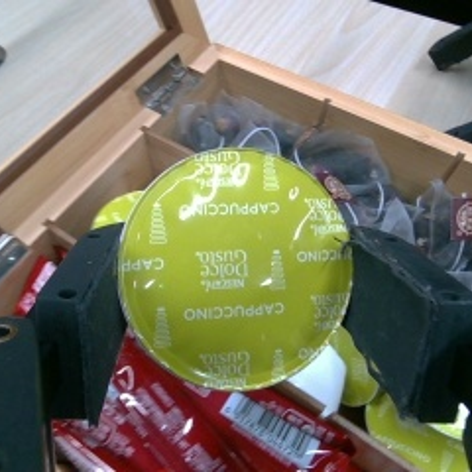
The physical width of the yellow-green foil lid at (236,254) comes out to 0.047 meters.
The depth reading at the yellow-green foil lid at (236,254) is 0.082 meters.
